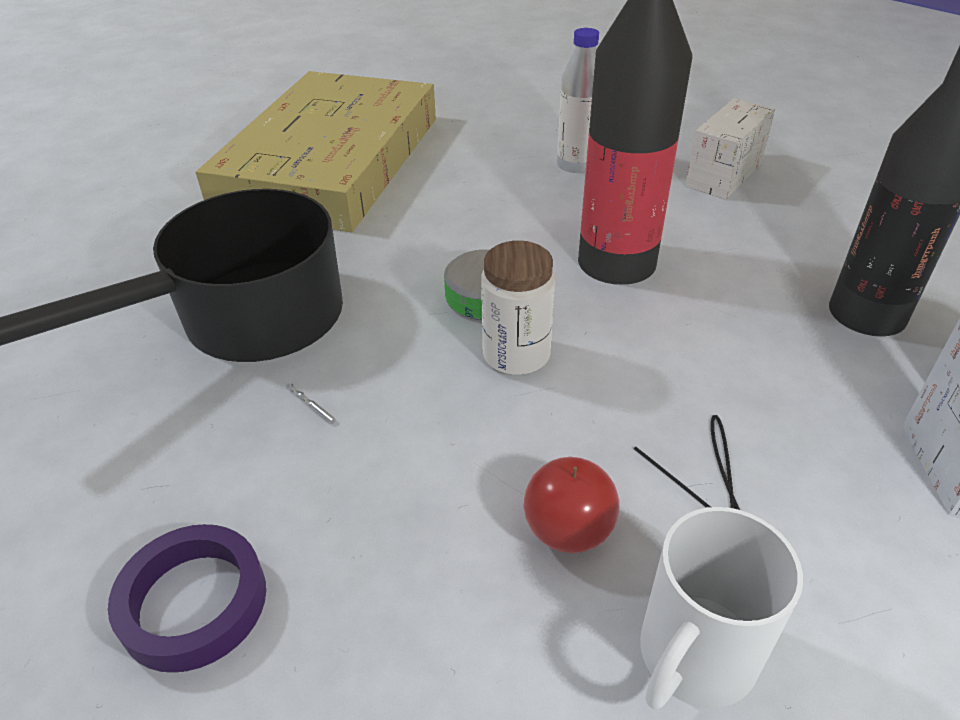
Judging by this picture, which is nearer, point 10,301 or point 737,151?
point 10,301

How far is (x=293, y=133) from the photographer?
97.9 cm

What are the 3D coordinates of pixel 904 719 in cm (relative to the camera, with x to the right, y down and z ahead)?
(27.1, 22.9, 48.1)

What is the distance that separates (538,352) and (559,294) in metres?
0.130

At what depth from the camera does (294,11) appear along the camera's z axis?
148.8 cm

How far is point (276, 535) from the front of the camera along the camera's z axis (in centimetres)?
59.2

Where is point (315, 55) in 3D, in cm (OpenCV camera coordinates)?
(-28.7, -53.2, 131.8)

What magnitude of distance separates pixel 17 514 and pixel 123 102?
80.7 cm

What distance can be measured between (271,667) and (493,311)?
1.099ft

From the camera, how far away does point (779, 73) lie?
4.023 feet

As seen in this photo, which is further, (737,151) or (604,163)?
(737,151)

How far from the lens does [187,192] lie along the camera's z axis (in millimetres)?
981

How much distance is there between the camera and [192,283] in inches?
26.67

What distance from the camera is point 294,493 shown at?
621mm

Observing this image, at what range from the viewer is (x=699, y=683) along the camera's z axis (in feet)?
1.540

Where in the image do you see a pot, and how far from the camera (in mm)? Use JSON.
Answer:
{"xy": [226, 255], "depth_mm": 829}

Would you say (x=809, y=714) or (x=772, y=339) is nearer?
(x=809, y=714)

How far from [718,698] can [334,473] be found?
33.7cm
